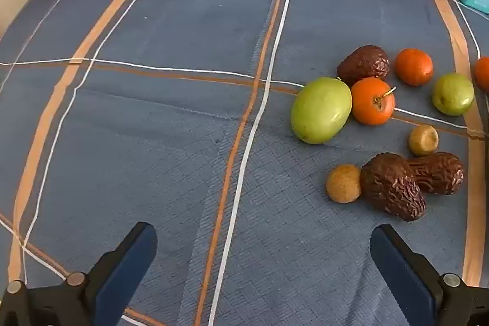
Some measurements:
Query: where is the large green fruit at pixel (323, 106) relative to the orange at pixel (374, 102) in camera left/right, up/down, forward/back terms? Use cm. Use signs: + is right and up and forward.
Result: (-4.0, -0.5, -0.6)
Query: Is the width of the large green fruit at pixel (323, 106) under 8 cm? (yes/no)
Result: Yes
